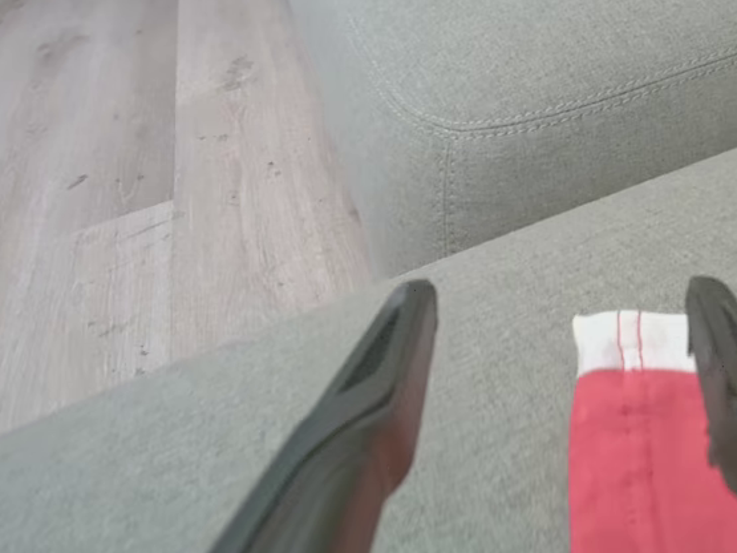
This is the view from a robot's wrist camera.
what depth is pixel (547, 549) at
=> about 137 mm
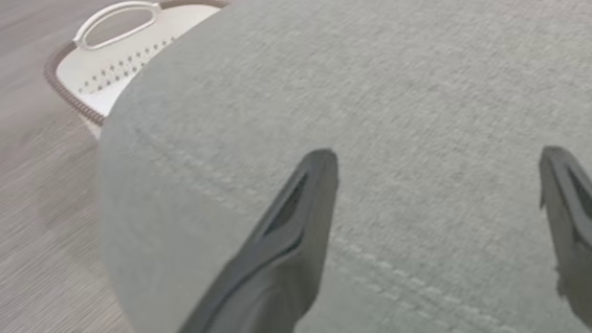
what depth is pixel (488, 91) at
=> about 196 mm
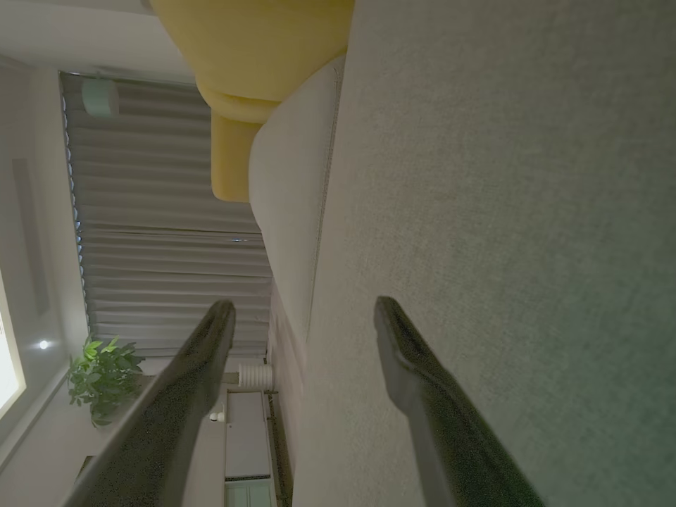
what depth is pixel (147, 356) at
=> about 3843 mm
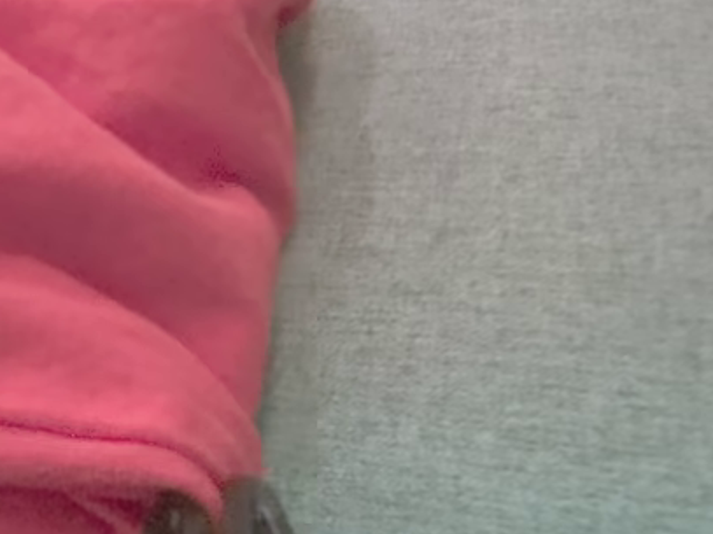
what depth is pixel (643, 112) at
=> about 173 mm
